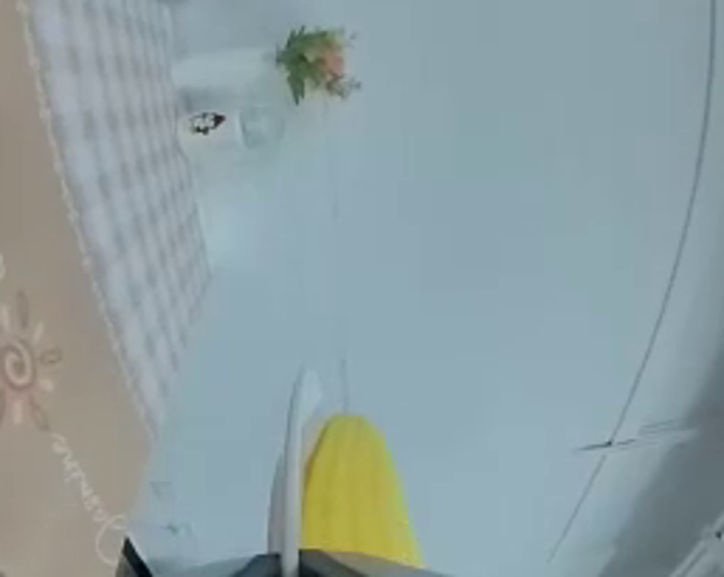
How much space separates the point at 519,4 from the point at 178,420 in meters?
1.44

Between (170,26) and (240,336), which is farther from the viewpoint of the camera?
(240,336)

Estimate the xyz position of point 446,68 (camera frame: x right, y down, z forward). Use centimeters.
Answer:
(19.8, -49.4, 93.5)

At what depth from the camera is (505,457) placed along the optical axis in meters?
1.44

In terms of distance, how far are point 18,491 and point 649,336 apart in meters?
1.62

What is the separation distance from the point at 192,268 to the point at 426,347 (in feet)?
2.27

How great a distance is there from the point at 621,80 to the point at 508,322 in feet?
2.30

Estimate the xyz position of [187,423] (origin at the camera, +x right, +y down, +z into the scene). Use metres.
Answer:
(-0.537, 0.417, 1.195)

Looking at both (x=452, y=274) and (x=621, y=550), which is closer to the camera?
(x=452, y=274)

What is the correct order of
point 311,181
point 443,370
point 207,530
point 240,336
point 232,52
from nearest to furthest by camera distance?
1. point 232,52
2. point 311,181
3. point 240,336
4. point 443,370
5. point 207,530

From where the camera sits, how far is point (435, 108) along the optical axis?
37.98 inches

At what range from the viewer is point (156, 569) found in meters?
1.50

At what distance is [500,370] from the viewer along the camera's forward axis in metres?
1.28

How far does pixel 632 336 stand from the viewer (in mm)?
1301

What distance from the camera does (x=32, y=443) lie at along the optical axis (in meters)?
0.24

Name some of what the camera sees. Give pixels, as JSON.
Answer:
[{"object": "plate", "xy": [288, 524]}, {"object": "corn", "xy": [356, 493]}]

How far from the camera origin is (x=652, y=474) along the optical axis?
1.65 m

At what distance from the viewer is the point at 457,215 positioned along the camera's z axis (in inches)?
42.18
